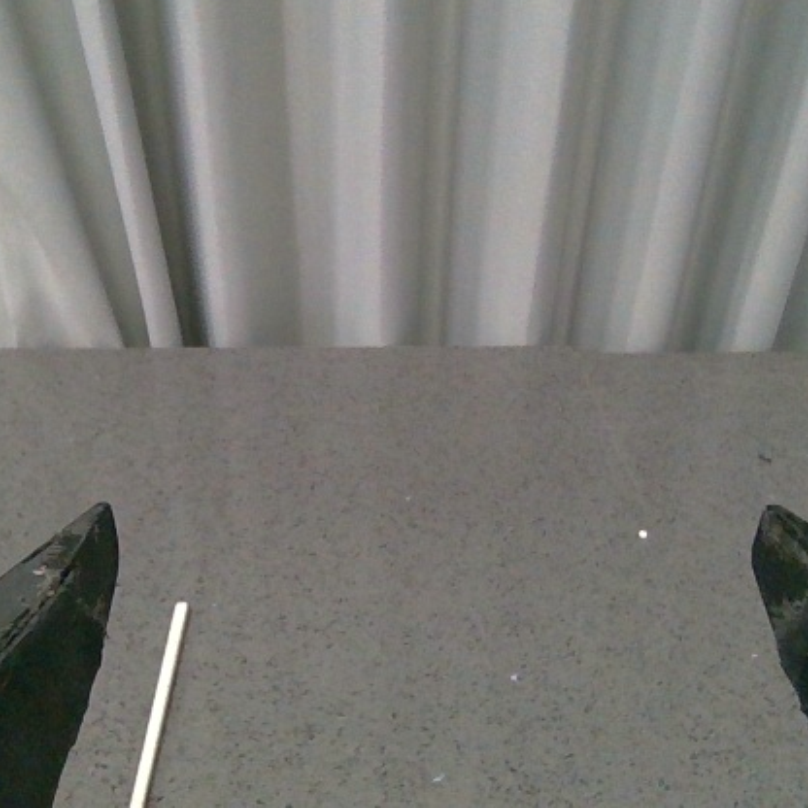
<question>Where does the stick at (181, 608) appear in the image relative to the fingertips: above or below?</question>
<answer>below</answer>
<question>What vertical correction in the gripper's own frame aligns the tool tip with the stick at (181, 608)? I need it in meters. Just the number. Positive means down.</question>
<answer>0.280</answer>
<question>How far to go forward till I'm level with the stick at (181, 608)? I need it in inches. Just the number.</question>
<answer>9.2</answer>
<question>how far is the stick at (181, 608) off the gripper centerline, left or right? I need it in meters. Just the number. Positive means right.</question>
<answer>-0.109</answer>
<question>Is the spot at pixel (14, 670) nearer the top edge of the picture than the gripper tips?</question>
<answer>no</answer>
